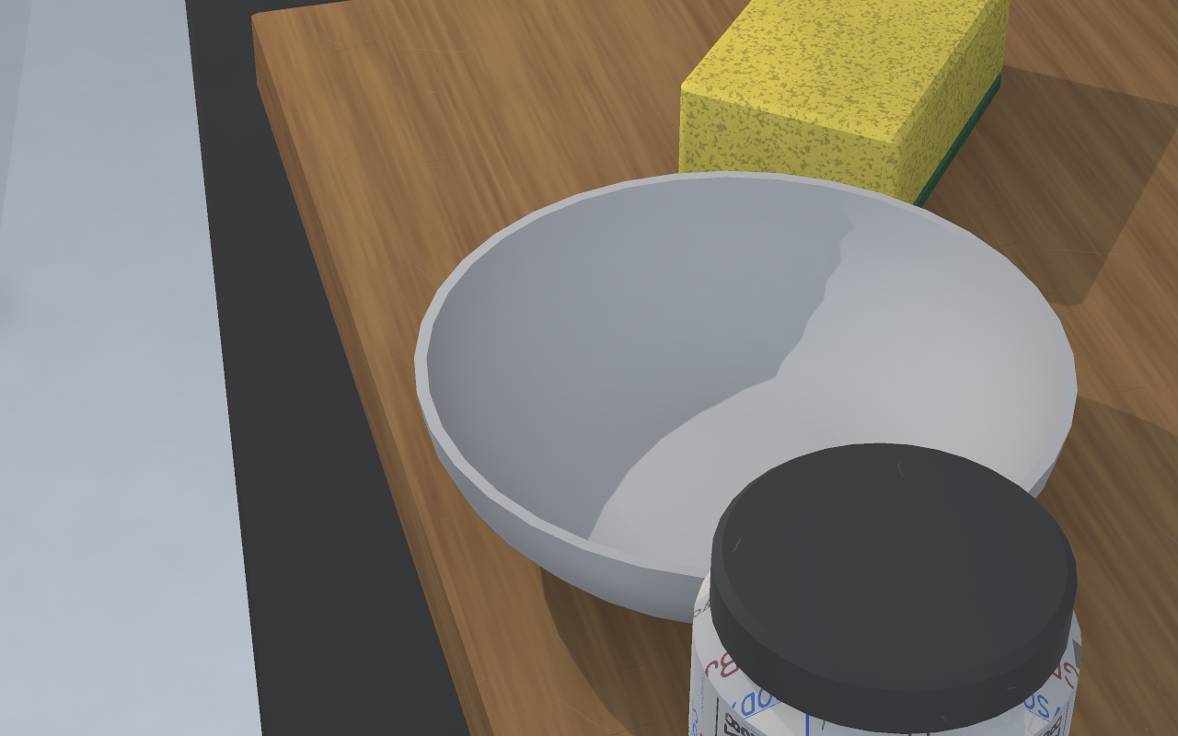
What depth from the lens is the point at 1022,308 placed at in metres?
0.66

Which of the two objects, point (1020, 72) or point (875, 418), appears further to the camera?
point (1020, 72)

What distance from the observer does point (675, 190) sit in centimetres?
69.5

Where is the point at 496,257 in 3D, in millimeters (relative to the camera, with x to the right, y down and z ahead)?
(-24, -28, 671)

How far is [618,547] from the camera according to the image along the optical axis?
640mm

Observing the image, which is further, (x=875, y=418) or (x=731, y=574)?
(x=875, y=418)

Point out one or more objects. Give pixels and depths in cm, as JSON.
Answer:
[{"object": "jar", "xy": [885, 603], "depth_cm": 49.0}]

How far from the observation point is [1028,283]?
25.89 inches

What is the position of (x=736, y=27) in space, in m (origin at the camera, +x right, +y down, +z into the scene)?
(0.043, -0.099, 0.763)

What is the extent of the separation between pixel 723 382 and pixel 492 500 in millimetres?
117

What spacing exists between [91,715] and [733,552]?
3.776 ft

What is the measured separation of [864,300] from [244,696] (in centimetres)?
97.8

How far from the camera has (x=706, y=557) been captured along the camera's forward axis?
0.64 meters

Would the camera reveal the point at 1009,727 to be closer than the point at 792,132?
Yes

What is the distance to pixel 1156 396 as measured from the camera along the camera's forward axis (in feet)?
2.28

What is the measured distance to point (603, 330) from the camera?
0.69 metres

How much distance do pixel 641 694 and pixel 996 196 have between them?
230mm

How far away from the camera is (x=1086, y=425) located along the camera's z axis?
685 millimetres
